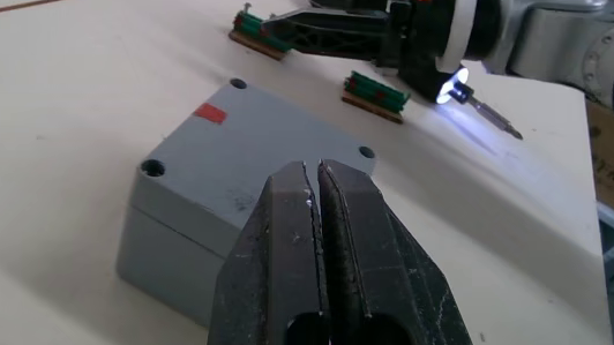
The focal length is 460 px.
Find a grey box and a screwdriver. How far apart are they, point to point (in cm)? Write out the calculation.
Grey box: at (197, 186), depth ≈ 14.3 cm
Screwdriver: at (459, 92), depth ≈ 38.8 cm
Difference in the image plane ≈ 19.4 cm
Depth difference = 38.8 - 14.3 = 24.5 cm
Total distance = √(difference in the image plane² + depth difference²) = √(19.4² + 24.5²) = 31.3 cm
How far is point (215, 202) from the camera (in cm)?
14.1
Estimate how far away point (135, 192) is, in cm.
14.4
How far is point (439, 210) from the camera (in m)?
0.276
